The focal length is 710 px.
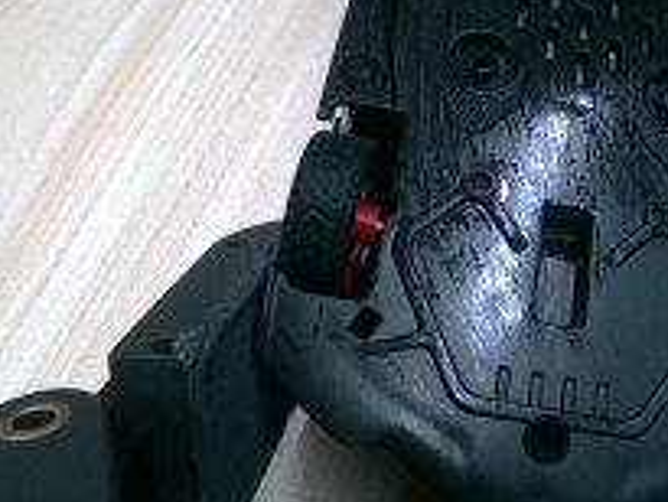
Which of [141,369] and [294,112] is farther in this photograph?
[294,112]

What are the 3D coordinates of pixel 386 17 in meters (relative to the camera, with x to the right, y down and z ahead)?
(0.007, -0.029, 0.089)

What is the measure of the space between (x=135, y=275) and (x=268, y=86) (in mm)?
45

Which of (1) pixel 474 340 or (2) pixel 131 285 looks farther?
(2) pixel 131 285

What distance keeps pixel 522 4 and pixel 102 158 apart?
0.297 feet

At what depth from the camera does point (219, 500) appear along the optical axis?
71 millimetres

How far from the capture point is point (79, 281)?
0.134 metres

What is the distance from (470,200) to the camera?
0.259ft

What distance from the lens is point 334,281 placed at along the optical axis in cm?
7.9

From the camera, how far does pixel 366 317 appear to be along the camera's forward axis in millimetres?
77

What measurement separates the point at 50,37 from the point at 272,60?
5.2cm

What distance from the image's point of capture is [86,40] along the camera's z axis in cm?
16.4

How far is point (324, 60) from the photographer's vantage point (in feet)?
0.481

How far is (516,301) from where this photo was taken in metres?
0.074

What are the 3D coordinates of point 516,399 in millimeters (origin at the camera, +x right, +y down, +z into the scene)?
(18, 15, 70)

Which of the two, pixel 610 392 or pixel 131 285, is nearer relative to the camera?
pixel 610 392

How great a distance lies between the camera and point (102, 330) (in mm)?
128

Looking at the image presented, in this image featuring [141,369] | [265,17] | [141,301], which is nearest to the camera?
[141,369]

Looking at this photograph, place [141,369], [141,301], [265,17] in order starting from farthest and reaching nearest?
1. [265,17]
2. [141,301]
3. [141,369]

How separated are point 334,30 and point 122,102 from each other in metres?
0.045

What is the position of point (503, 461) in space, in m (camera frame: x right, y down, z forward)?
(0.017, 0.021, 0.068)

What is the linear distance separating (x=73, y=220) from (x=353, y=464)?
0.071 meters

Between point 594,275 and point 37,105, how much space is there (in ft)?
0.409
